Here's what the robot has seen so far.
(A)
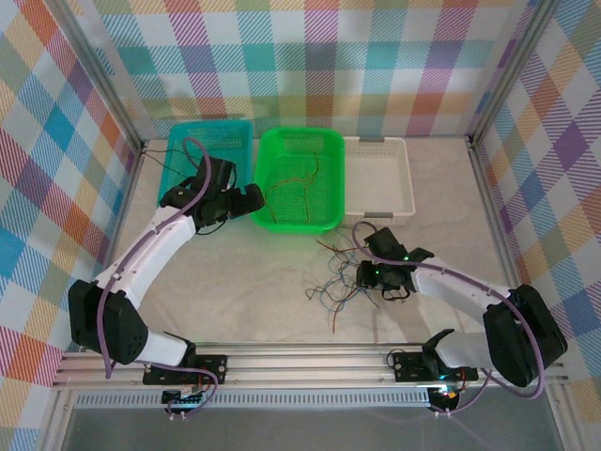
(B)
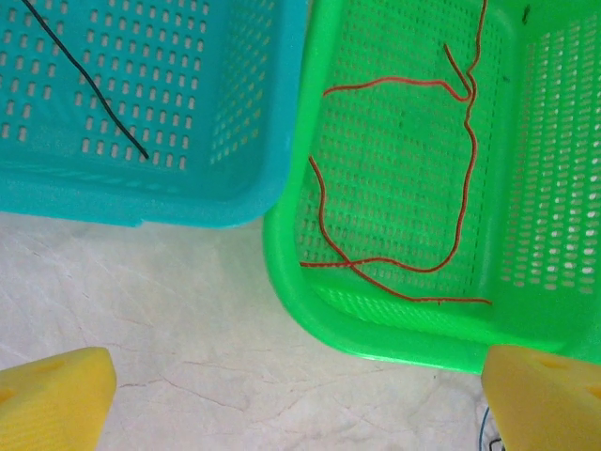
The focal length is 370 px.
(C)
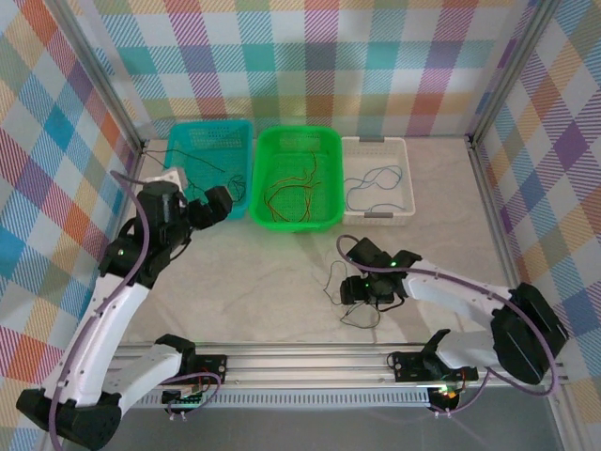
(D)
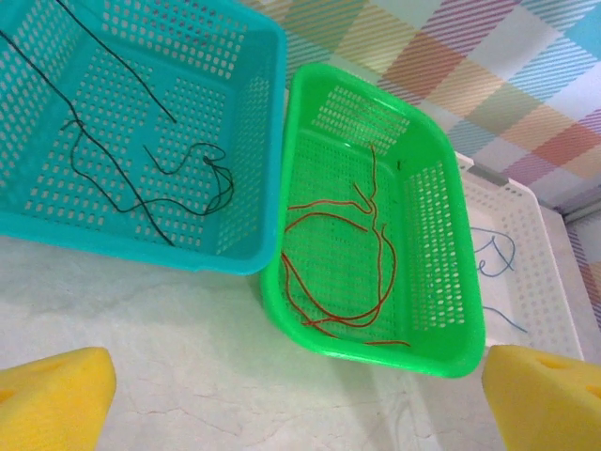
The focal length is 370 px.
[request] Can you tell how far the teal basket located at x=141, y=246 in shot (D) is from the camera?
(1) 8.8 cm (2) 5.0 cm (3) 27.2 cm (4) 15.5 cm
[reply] (3)
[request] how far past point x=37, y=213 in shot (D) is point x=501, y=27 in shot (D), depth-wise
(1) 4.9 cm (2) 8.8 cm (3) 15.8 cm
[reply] (3)
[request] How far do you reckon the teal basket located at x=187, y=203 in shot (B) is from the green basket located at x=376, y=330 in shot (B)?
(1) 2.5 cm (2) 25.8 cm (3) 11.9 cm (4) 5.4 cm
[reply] (3)
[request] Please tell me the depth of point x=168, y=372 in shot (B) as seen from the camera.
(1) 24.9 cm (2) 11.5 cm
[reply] (1)
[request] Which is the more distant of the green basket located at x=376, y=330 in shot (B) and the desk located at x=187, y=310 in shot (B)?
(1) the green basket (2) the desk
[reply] (2)
